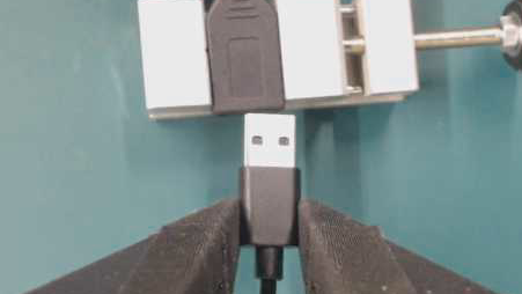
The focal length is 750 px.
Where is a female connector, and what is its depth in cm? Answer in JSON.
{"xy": [248, 56], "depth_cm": 17.9}
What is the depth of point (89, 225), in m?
0.193
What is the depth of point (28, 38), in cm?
19.1
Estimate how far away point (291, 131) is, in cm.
17.0
